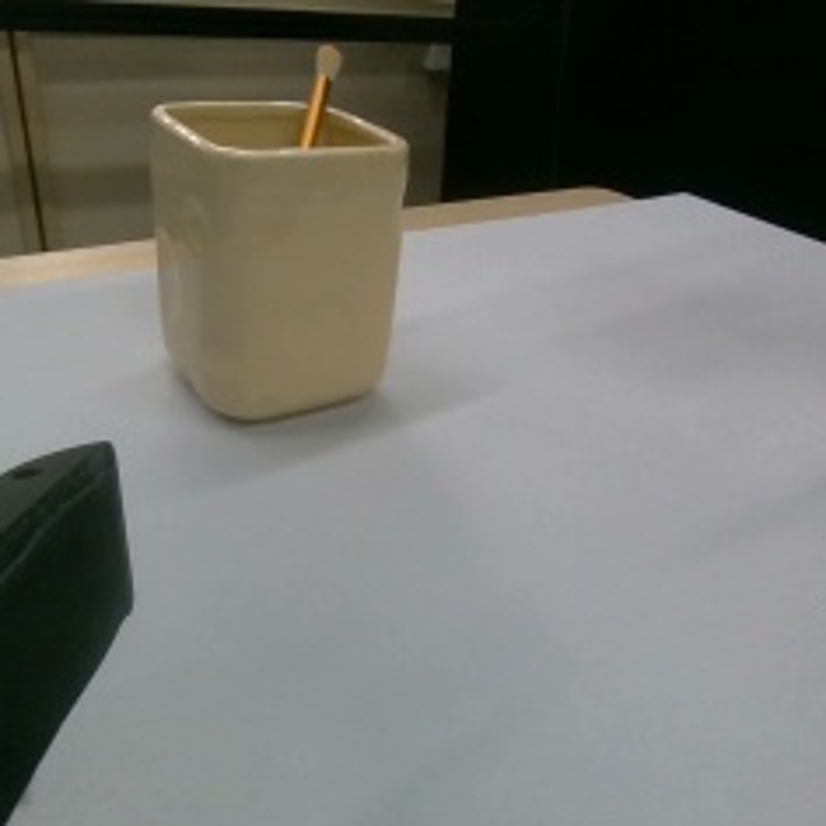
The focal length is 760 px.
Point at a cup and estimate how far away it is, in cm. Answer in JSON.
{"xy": [278, 253], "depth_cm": 26.9}
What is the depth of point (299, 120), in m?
0.328
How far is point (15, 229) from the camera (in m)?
1.367
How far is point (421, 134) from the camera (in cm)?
184.7
